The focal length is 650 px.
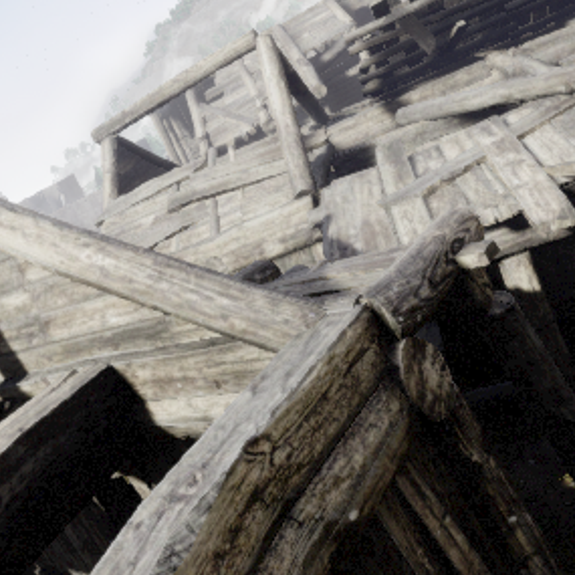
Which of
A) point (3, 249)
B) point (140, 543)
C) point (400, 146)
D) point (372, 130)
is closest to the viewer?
point (140, 543)

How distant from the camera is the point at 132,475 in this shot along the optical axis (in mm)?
6182

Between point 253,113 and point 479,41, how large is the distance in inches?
362

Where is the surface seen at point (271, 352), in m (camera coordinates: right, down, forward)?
(-0.14, 0.41, 4.47)

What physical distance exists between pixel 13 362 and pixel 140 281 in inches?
95.2

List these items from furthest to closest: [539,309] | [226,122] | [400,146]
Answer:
[226,122] → [400,146] → [539,309]

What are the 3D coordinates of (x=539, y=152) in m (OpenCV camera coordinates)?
(3.42, -1.96, 9.66)

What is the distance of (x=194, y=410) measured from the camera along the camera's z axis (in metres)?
5.14

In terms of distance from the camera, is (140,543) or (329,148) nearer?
(140,543)

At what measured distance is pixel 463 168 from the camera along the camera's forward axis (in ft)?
32.7

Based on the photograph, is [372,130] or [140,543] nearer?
[140,543]

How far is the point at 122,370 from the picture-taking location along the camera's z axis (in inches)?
209

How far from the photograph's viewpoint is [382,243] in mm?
9447

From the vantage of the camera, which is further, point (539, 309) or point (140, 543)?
point (539, 309)

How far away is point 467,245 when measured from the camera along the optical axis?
5757mm

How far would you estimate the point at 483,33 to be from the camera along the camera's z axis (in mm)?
17542

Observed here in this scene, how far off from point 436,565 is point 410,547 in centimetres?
28

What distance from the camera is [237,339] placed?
457 centimetres

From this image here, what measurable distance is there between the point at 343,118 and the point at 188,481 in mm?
17086

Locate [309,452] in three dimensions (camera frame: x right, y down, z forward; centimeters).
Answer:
(8, 83, 353)

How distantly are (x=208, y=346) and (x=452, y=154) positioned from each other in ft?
23.6

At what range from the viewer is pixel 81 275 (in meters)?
5.01

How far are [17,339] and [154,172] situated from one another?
12504 millimetres
